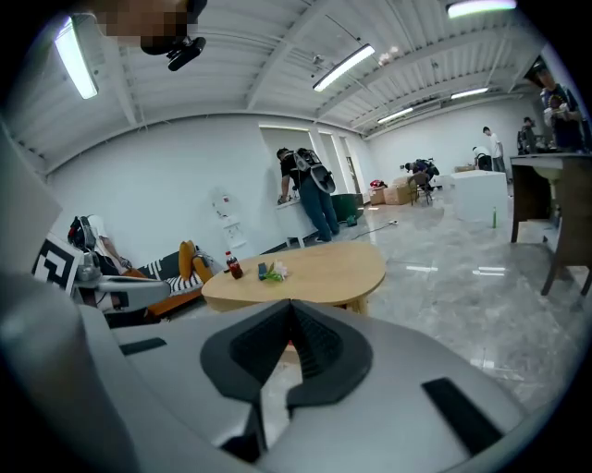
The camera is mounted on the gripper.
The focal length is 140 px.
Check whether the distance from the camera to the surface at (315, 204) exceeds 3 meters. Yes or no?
no
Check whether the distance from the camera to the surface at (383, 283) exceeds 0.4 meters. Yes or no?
yes
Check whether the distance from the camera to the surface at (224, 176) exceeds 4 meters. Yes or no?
no
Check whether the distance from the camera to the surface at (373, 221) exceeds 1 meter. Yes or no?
yes
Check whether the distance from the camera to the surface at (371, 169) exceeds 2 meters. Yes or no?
yes
